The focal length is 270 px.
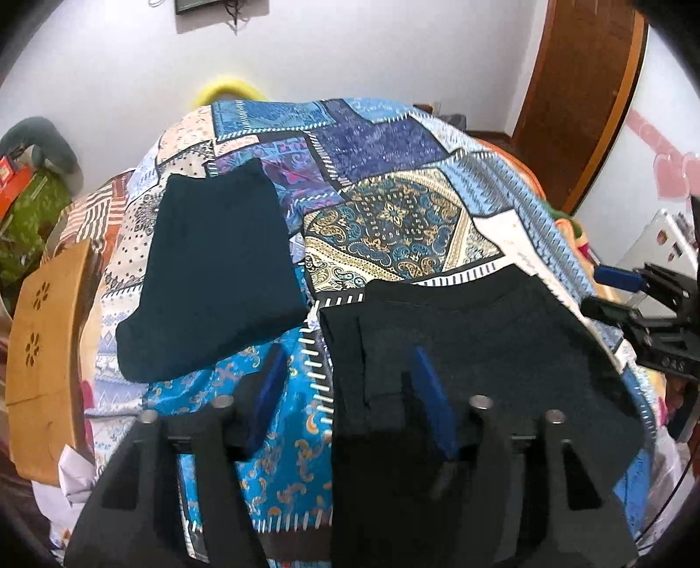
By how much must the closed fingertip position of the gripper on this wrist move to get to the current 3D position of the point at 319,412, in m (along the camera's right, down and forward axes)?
(-0.023, 0.060, 0.048)

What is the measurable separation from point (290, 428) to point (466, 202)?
1.170ft

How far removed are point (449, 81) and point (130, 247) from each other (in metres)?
1.86

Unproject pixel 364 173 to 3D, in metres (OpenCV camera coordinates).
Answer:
(0.021, -0.168, 0.392)

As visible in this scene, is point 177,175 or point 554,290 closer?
point 554,290

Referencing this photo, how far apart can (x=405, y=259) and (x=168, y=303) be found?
284 millimetres

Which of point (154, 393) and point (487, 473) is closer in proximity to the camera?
point (487, 473)

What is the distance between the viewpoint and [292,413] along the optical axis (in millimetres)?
179

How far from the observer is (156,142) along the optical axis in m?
0.43

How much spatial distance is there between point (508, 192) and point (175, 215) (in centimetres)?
52.8

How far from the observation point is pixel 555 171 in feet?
4.80

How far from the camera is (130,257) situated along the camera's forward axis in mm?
317

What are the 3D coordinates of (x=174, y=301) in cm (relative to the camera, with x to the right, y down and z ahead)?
(-21.0, 2.3, 27.1)

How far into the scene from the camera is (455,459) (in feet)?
0.20

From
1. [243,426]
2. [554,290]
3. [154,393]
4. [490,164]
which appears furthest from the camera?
[490,164]

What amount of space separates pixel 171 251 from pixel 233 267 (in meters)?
0.12

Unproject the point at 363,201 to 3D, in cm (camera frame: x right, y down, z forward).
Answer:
(1.6, -9.7, 31.6)

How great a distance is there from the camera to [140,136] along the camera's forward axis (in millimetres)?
849

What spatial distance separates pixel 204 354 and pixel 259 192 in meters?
0.24

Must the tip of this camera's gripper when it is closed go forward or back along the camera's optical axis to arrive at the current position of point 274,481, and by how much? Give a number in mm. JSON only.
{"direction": "forward", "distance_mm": 23}

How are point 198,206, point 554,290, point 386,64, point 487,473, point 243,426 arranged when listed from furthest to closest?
point 386,64, point 198,206, point 554,290, point 243,426, point 487,473

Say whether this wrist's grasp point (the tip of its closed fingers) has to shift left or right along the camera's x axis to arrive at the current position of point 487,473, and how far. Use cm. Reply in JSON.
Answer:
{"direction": "right", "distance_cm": 3.4}

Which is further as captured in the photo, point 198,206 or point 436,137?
point 436,137

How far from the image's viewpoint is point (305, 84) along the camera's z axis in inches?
41.93

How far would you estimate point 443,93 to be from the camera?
136.3cm

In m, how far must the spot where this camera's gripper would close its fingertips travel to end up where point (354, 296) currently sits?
0.11

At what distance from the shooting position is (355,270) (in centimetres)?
26.2
